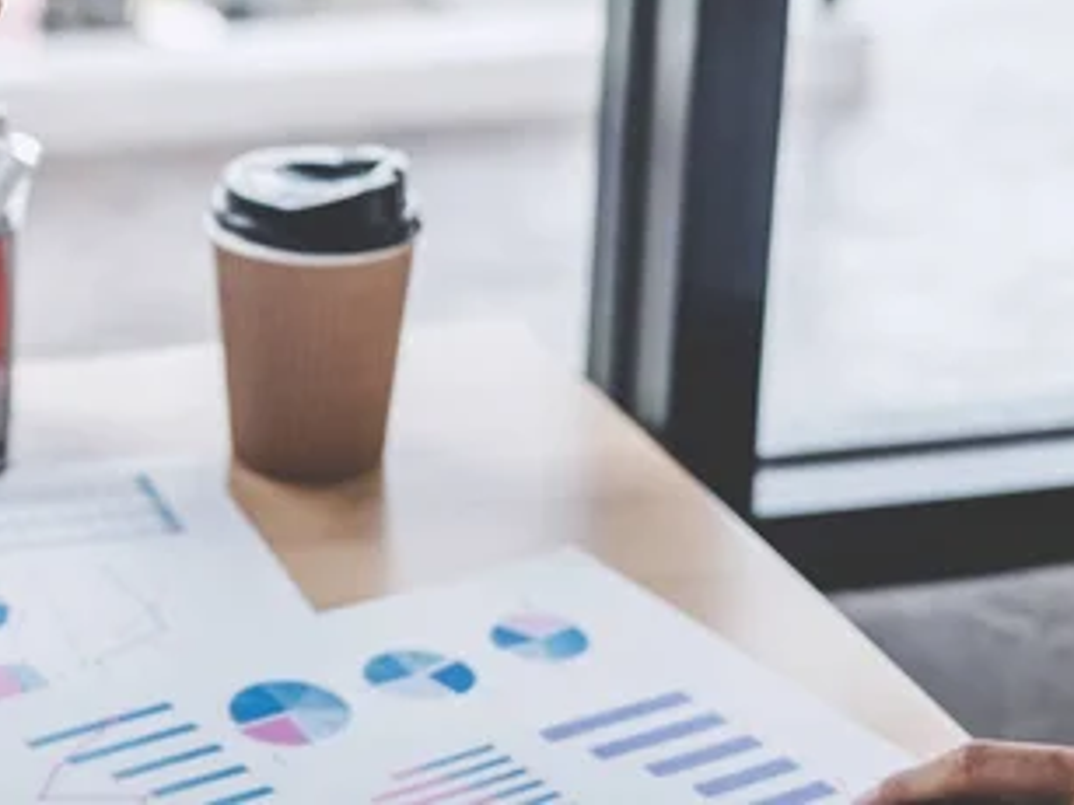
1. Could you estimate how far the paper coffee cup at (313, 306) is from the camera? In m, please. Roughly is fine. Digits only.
1.6
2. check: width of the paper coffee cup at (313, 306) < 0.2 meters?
yes
